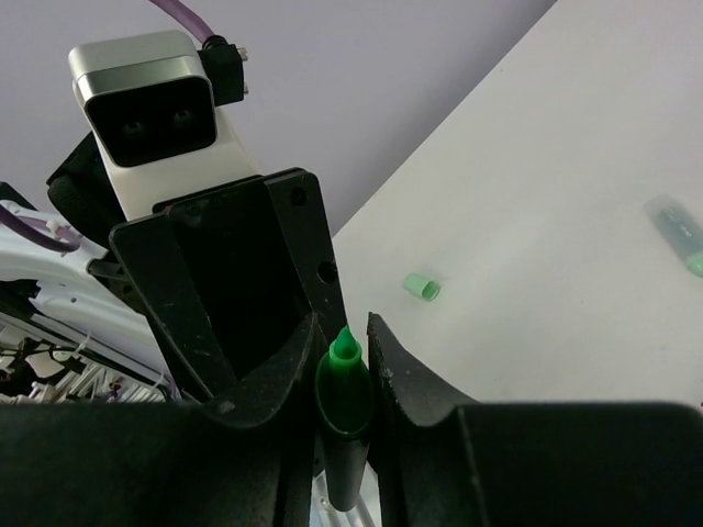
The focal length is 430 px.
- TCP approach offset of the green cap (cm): 21.9
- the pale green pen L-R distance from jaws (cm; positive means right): 27.2
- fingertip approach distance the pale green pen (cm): 16.9
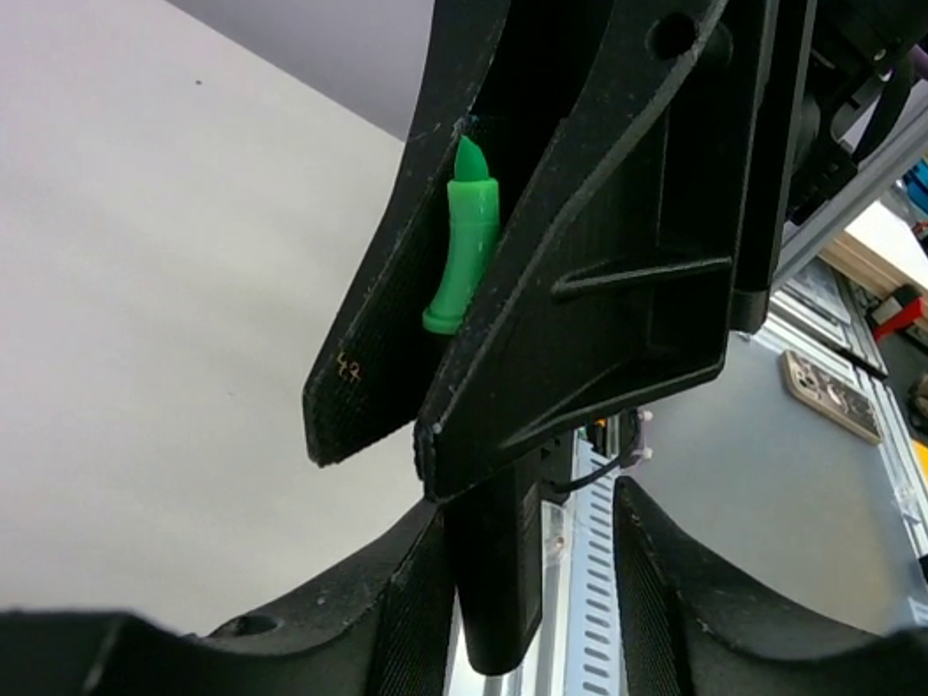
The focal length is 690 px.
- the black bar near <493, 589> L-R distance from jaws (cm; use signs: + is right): -0.7
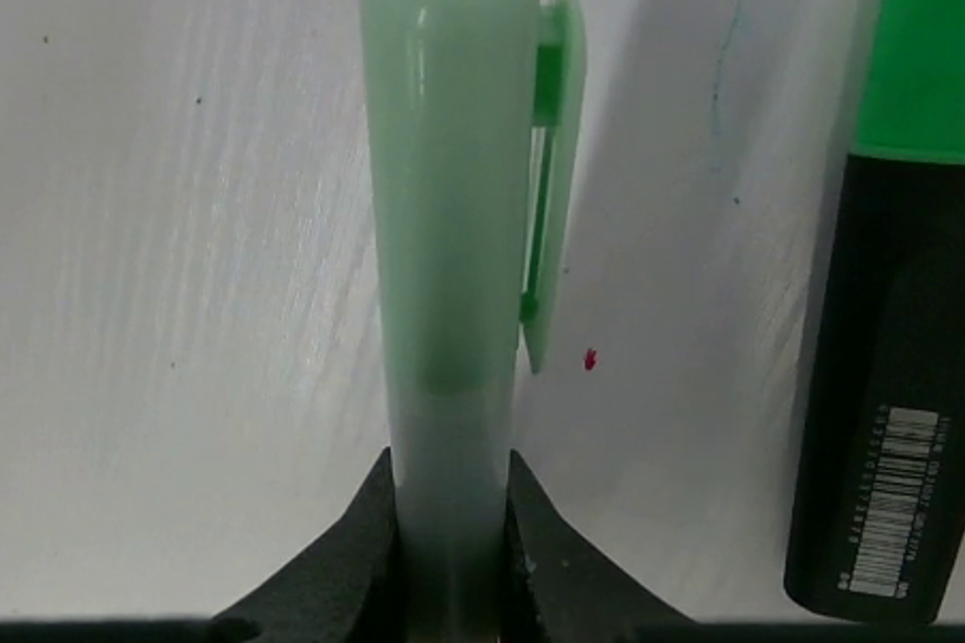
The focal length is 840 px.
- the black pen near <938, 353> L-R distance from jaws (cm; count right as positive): 6.8
